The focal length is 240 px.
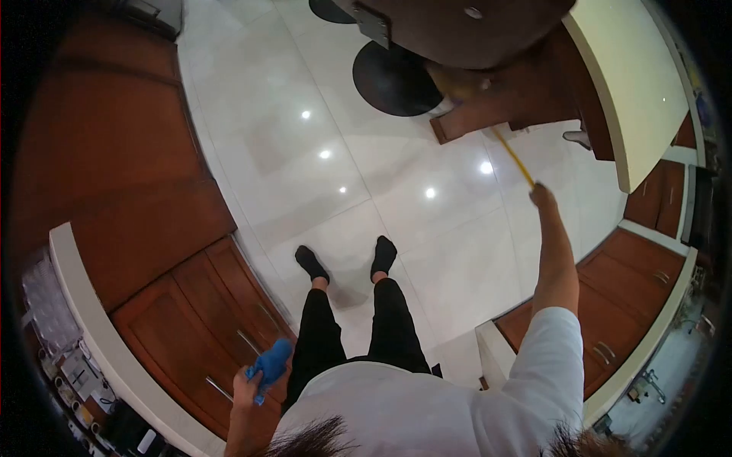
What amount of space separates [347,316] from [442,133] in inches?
40.13

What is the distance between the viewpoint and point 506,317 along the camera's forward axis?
121.2 centimetres

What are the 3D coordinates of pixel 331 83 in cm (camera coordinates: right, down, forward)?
(-16.9, -66.4, 90.1)

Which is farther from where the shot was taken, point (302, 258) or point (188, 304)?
point (302, 258)

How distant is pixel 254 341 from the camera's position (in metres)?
0.824

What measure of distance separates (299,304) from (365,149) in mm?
836

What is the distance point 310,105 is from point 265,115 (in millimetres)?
221

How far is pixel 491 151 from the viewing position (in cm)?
99.4

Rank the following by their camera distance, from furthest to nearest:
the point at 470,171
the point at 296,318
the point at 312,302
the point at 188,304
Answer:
1. the point at 296,318
2. the point at 470,171
3. the point at 312,302
4. the point at 188,304

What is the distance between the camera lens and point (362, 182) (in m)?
1.026

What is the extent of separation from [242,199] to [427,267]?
0.978m

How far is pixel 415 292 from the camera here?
1.190m

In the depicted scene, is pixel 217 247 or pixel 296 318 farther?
pixel 296 318

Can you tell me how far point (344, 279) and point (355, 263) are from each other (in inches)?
3.96

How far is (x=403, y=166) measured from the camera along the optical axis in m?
1.012

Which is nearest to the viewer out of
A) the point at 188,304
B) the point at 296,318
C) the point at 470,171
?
the point at 188,304

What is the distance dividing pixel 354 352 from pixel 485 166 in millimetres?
1252

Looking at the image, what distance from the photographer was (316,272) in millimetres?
1094

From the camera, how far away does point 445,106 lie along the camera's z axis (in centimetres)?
91.9

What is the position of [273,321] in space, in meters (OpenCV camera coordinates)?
(-0.463, 0.441, 1.006)

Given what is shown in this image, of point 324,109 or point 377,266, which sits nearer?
point 324,109

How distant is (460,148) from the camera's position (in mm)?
984

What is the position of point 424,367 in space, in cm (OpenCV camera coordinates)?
(14.0, 35.0, 51.4)
